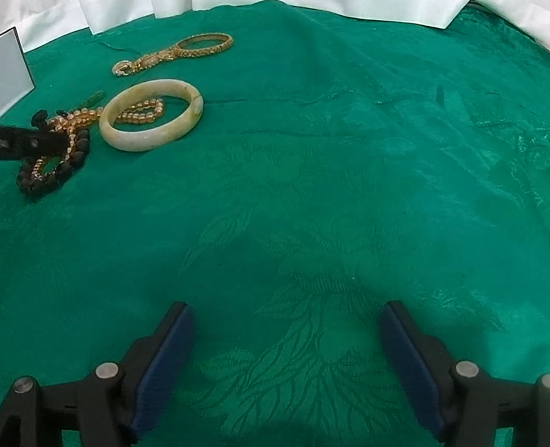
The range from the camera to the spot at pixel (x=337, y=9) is 38.0 centimeters.
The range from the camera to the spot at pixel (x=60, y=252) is 13.4 centimeters.
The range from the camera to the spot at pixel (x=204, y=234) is 14.3 centimeters.
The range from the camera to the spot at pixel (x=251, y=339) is 11.2 centimeters.
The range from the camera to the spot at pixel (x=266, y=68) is 25.8 centimeters.
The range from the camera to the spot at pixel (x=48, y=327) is 10.7 centimeters.
